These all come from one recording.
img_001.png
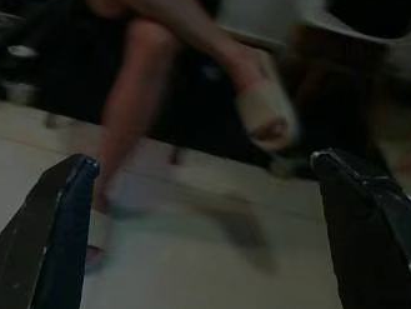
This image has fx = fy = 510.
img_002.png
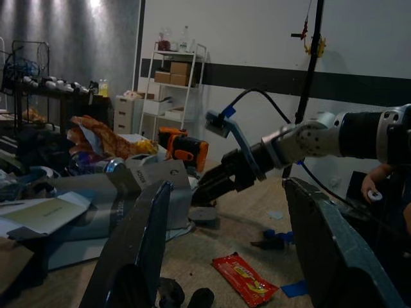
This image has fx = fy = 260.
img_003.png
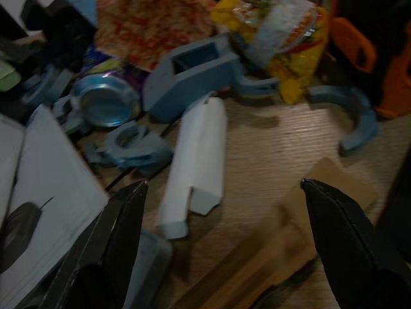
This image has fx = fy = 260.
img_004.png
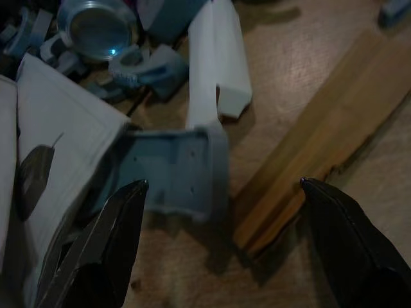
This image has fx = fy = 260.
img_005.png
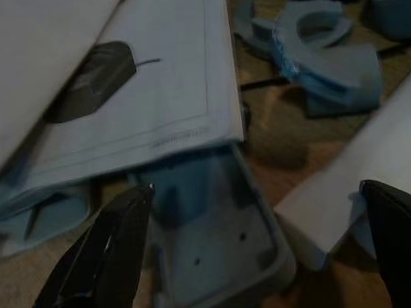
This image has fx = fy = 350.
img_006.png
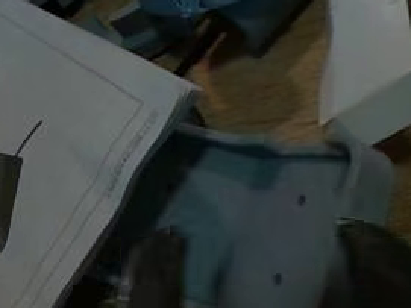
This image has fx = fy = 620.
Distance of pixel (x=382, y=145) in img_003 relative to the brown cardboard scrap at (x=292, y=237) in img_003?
3.3 inches
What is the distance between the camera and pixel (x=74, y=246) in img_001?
3.5 inches
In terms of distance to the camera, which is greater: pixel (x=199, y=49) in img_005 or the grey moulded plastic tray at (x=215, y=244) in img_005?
pixel (x=199, y=49) in img_005
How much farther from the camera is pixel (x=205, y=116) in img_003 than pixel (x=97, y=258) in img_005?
4.8 inches
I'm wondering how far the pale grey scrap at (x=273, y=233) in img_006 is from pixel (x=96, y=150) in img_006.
2.0 inches
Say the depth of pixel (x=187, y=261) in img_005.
4.7 inches
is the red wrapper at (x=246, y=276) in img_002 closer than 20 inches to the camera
yes
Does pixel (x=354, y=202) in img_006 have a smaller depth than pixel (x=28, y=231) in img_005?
yes
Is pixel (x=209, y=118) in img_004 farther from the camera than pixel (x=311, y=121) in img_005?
no
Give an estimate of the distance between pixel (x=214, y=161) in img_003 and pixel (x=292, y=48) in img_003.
4.4 inches
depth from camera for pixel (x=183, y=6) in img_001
39.4 inches
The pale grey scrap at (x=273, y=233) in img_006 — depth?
5.3 inches
